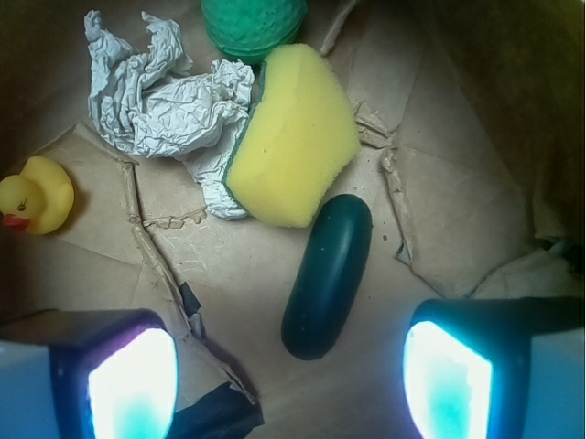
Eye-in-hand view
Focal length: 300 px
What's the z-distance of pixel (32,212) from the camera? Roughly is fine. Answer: 12 cm
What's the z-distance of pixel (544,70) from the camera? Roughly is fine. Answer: 10 cm
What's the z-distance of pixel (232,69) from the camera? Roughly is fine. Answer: 11 cm
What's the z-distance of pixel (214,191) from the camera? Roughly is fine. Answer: 13 cm
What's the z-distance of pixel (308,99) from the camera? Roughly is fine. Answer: 10 cm
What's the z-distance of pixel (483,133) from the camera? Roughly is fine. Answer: 13 cm
